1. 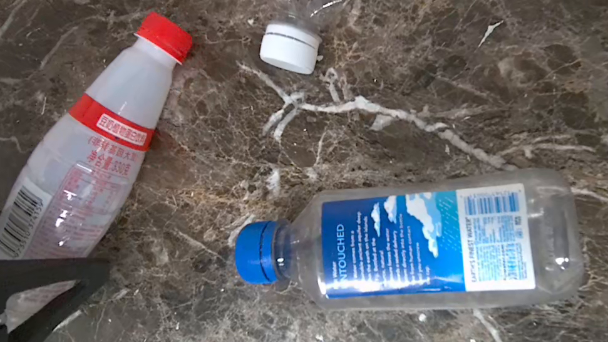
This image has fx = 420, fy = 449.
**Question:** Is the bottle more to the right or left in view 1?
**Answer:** right

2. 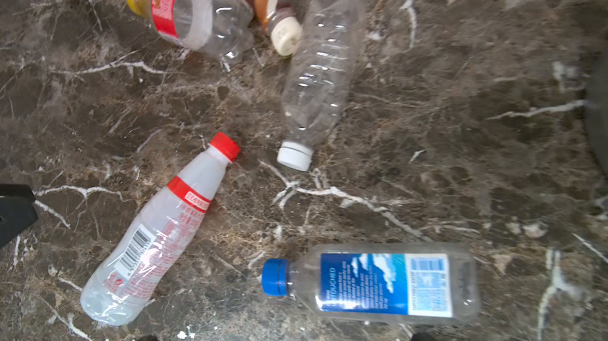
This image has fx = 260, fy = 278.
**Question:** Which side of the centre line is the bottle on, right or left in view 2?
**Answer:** left

